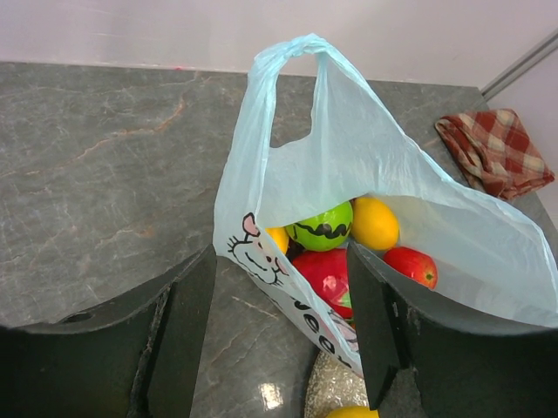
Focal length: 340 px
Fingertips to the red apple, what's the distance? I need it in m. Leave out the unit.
0.331

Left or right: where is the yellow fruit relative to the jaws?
right

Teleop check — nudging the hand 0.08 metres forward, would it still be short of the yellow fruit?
yes

